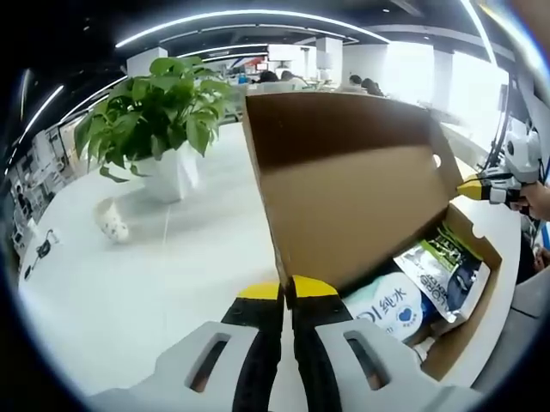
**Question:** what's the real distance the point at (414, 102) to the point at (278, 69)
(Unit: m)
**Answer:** 3.520 m.

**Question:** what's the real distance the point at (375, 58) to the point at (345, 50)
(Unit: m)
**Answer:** 1.309 m.

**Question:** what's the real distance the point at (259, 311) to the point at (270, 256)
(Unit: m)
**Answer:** 0.194 m.

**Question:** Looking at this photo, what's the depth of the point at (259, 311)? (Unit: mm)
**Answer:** 73 mm.

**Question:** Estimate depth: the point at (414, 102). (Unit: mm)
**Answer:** 3298 mm.

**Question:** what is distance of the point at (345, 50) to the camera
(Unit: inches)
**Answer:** 174.5 in.

